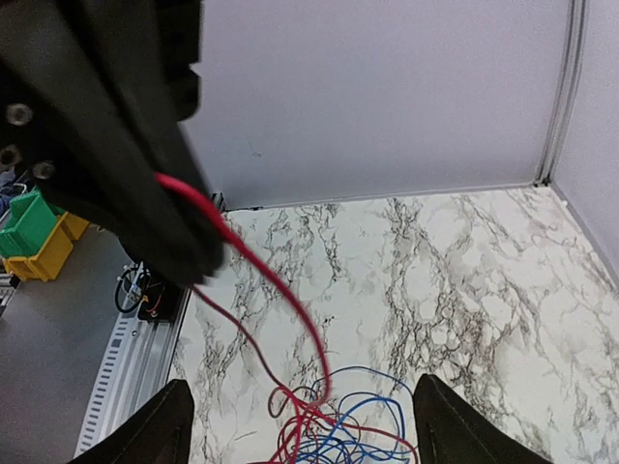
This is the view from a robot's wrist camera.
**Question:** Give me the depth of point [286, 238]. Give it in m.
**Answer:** 0.574 m.

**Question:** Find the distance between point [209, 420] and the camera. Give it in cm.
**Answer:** 35.4 cm.

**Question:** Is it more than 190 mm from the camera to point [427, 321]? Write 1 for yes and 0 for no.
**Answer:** 1

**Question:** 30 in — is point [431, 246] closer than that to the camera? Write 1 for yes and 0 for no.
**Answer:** 1

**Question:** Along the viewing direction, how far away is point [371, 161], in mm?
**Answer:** 639 mm.

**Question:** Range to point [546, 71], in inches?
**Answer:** 18.3 in.

